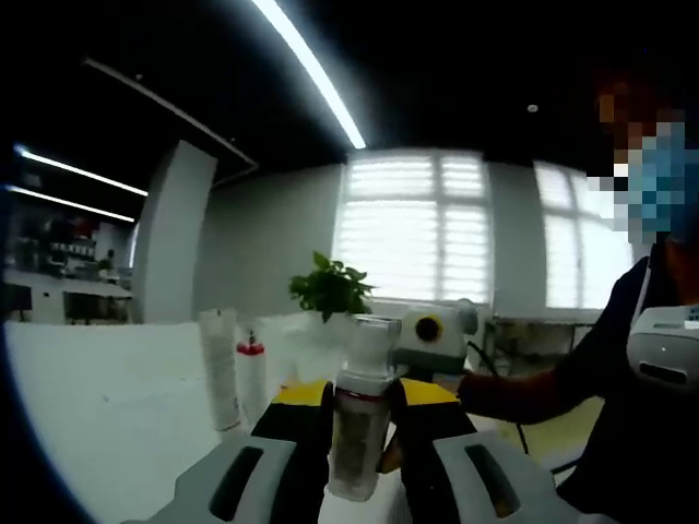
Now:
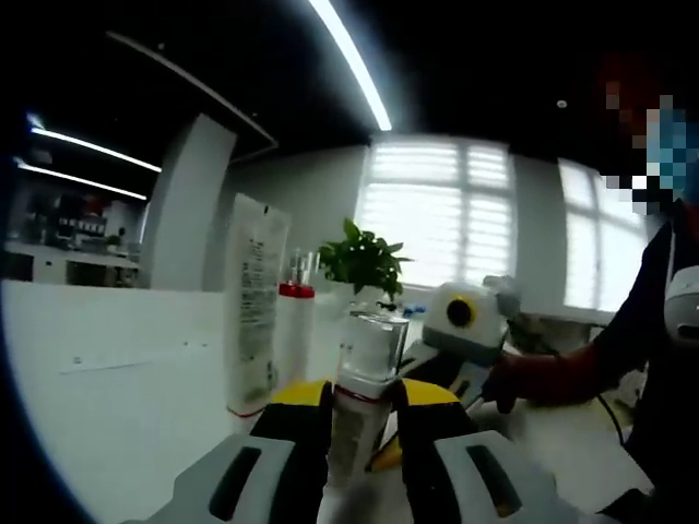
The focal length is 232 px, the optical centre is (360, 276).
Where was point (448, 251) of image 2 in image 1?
[426, 263]
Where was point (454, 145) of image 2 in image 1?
[429, 158]
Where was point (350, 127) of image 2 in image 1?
[325, 146]
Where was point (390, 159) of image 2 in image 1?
[366, 176]
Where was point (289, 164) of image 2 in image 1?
[270, 185]
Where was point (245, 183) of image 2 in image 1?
[229, 205]
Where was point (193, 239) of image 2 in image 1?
[181, 265]
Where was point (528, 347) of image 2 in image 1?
[510, 350]
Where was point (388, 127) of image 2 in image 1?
[362, 145]
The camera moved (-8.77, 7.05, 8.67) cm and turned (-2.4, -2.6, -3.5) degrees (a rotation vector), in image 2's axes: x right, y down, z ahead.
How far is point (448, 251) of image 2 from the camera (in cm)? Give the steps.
Match in image 1: (426, 263)
Lens distortion: small
With the camera's turn undone = (426, 263) rotated by (2.4, 2.6, 3.5) degrees = (439, 257)
Disparity in x = 439 - 448 = -9 px, too small to triangulate
Depth by eye: about 221.3 cm
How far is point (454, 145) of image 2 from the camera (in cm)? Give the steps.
Match in image 1: (429, 158)
Lens distortion: too large to triangulate
Depth by eye: about 223.1 cm
